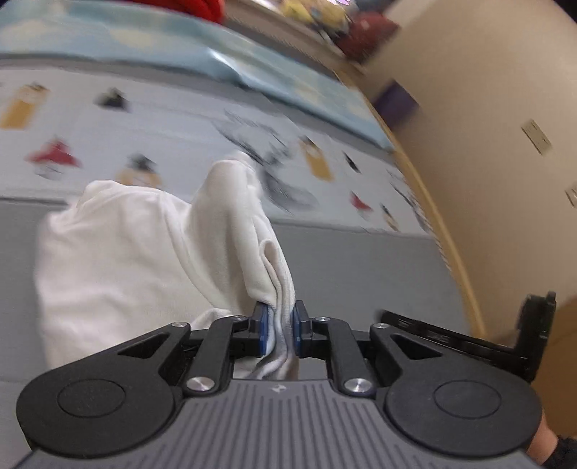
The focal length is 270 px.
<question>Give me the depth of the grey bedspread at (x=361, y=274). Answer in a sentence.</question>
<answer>The estimated depth of the grey bedspread at (x=361, y=274) from the camera is 50.4 centimetres.</answer>
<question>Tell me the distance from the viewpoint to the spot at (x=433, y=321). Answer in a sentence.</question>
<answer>The camera sees the spot at (x=433, y=321) at a depth of 59.8 centimetres.</answer>
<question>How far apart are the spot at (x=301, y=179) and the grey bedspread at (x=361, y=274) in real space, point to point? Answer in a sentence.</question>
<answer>Measured in 3D, the distance from the spot at (x=301, y=179) to the grey bedspread at (x=361, y=274) is 22.6 centimetres.</answer>
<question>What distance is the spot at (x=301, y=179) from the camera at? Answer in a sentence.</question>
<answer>In camera coordinates, the spot at (x=301, y=179) has a depth of 54.5 centimetres.</answer>
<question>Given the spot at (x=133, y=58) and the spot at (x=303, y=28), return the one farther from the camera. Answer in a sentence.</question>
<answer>Ranking the spot at (x=133, y=58) and the spot at (x=303, y=28) by depth, the farther comes out as the spot at (x=303, y=28).</answer>
